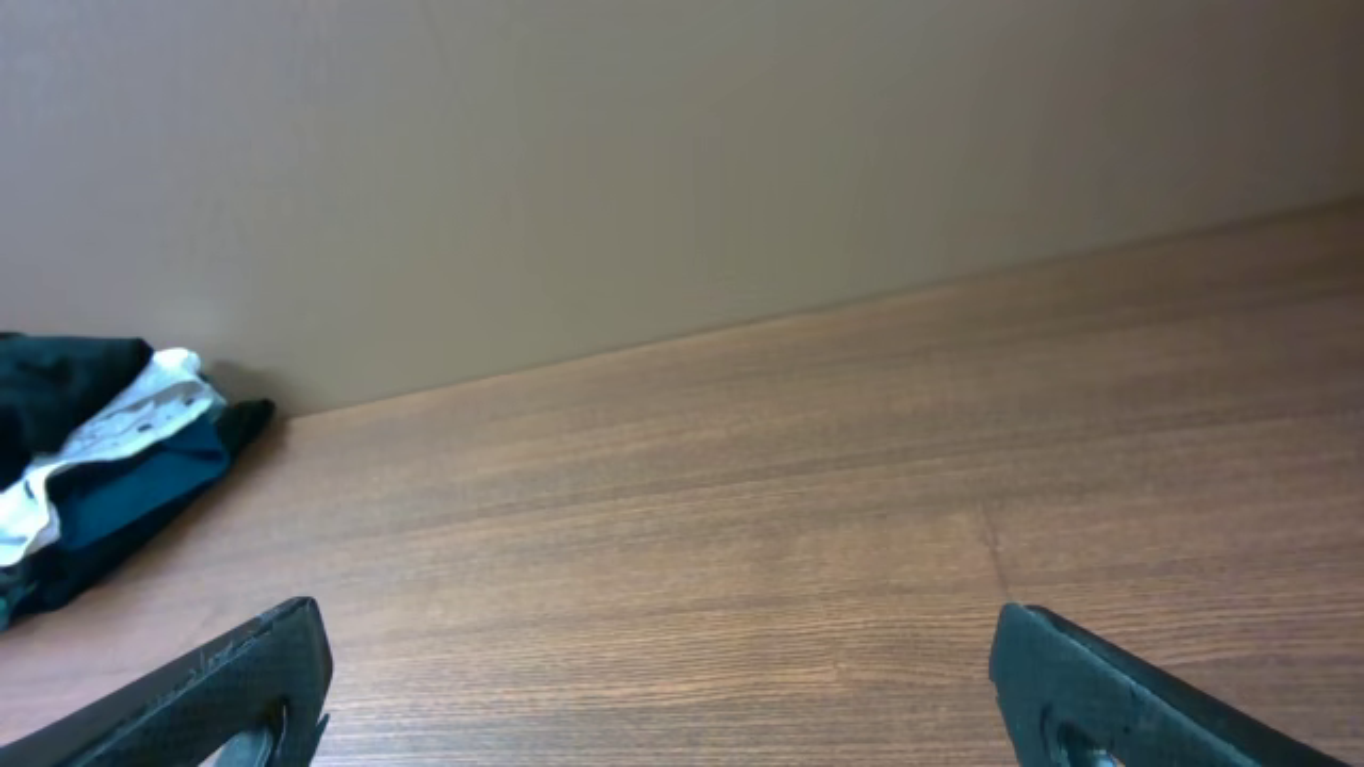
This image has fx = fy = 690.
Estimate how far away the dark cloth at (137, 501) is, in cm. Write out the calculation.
Actual span ≈ 6.8 cm
Edge pixels: (107, 464), (161, 530)
Span in pixels = √((161 − 107)² + (530 − 464)²) = 85 px
Depth = focal length × actual span / span in pixels = 690 × 6.8 / 85 = 55.2 cm
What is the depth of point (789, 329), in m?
0.594
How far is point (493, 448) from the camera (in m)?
0.548
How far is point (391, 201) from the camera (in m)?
0.591
